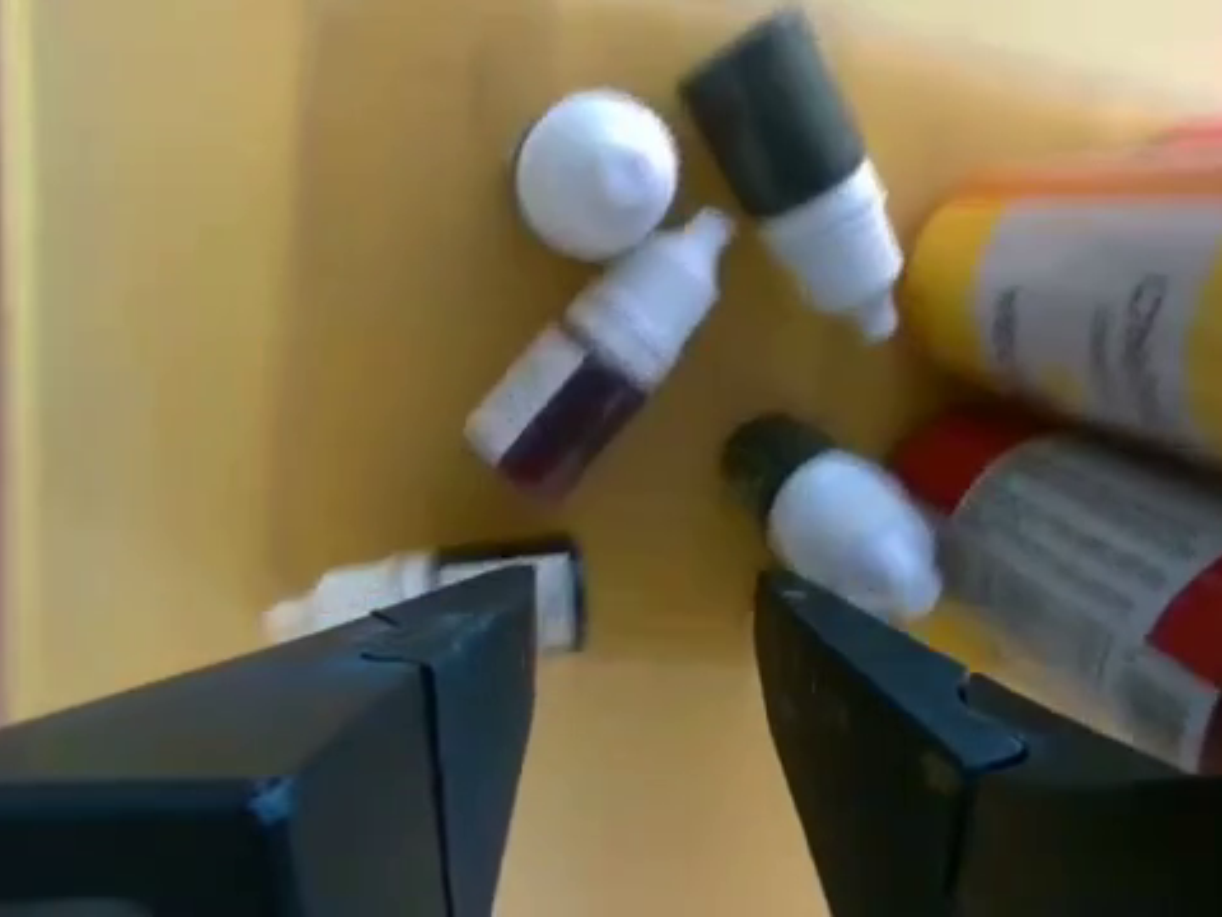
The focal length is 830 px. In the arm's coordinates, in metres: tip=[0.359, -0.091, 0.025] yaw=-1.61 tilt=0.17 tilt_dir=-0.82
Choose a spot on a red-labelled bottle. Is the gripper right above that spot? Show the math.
Red-labelled bottle: pixel (1182, 594)
Spot straight below the gripper: (615, 522)
Gap right in the image ≈ 0.053 m
Gap up in the image ≈ 0.008 m (measured parallel to the ground, though from here the point appears below the landing spot)
Image right, in the arm's axes = (cos(yaw), sin(yaw)) = (cos(-1.61), sin(-1.61)) = (-0.039, -0.999)
Image up, in the arm's axes = (-sin(yaw), cos(yaw)) = (0.999, -0.039)
Move = gap right × image right + gap up × image up = 0.053 × (-0.039, -0.999) + 0.008 × (0.999, -0.039) = (0.006, -0.053) m
Goal = tip + move = (0.359, -0.091) + (0.006, -0.053) = (0.365, -0.144) m
Distance to move = √(0.006² + (-0.053)²) = 0.053 m
Lined up (within 0.02 m)? 0.053 ≥ 0.02, so no
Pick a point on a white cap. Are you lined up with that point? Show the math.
White cap: pixel (599, 143)
Spot straight below the gripper: (615, 522)
Gap right in the image ≈ -0.006 m
Gap up in the image ≈ 0.058 m
Image right, in the arm's axes = (cos(yaw), sin(yaw)) = (cos(-1.61), sin(-1.61)) = (-0.039, -0.999)
Image up, in the arm's axes = (-sin(yaw), cos(yaw)) = (0.999, -0.039)
Move = gap right × image right + gap up × image up = -0.006 × (-0.039, -0.999) + 0.058 × (0.999, -0.039) = (0.058, 0.004) m
Goal = tip + move = (0.359, -0.091) + (0.058, 0.004) = (0.417, -0.087) m
Distance to move = √(0.058² + 0.004²) = 0.058 m
Lined up (within 0.02 m)? 0.058 ≥ 0.02, so no
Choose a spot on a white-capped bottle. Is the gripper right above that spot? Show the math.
White-capped bottle: pixel (849, 531)
Spot straight below the gripper: (615, 522)
Gap right in the image ≈ 0.025 m
Gap up in the image ≈ 0.009 m
Image right, in the arm's axes = (cos(yaw), sin(yaw)) = (cos(-1.61), sin(-1.61)) = (-0.039, -0.999)
Image up, in the arm's axes = (-sin(yaw), cos(yaw)) = (0.999, -0.039)
Move = gap right × image right + gap up × image up = 0.025 × (-0.039, -0.999) + 0.009 × (0.999, -0.039) = (0.008, -0.025) m
Goal = tip + move = (0.359, -0.091) + (0.008, -0.025) = (0.367, -0.116) m
Distance to move = √(0.008² + (-0.025)²) = 0.026 m
Lined up (within 0.02 m)? 0.026 ≥ 0.02, so no
